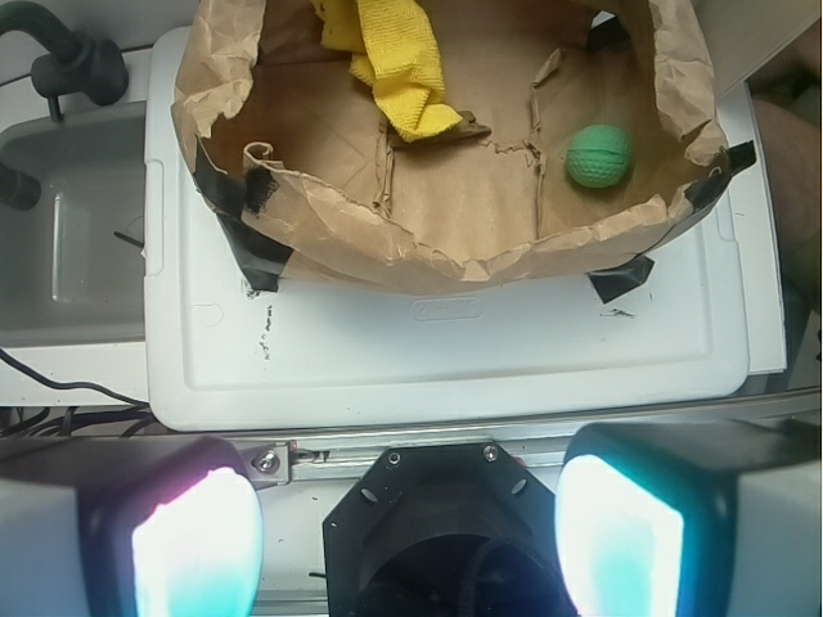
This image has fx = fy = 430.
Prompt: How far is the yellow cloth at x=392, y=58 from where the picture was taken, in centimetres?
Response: approx. 24.1 centimetres

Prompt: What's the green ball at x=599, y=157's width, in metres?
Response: approx. 0.038 metres

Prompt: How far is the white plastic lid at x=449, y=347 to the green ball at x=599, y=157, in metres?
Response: approx. 0.150 metres

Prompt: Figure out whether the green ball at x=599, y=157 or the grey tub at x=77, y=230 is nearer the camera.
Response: the green ball

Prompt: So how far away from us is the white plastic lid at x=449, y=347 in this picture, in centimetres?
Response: approx. 28.3 centimetres

